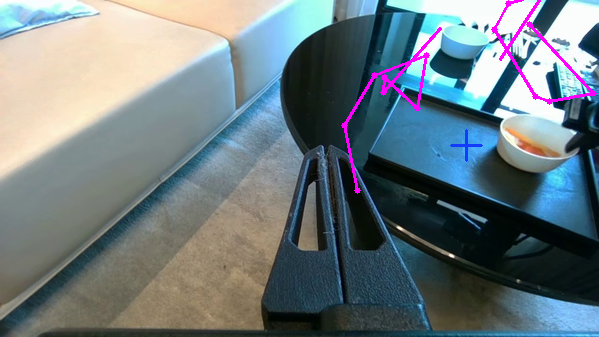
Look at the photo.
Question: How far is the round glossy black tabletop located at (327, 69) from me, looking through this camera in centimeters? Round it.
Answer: 74 centimeters

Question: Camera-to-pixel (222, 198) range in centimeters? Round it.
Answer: 101 centimeters

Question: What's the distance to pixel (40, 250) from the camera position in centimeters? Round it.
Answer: 62 centimeters

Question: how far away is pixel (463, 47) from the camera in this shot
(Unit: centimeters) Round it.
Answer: 80 centimeters

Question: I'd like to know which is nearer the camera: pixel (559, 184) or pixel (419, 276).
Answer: Pixel (559, 184)

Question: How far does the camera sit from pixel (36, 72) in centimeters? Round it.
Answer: 69 centimeters

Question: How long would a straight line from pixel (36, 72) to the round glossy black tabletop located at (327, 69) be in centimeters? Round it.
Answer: 66 centimeters

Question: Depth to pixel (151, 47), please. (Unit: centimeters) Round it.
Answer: 82 centimeters

